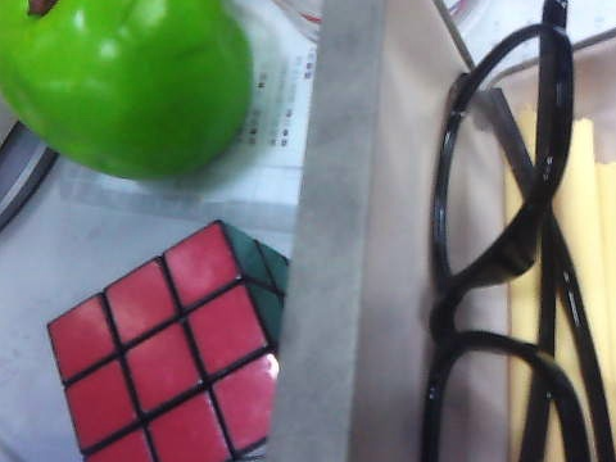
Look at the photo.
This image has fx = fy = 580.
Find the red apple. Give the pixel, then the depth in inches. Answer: no red apple visible
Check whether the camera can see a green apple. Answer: yes
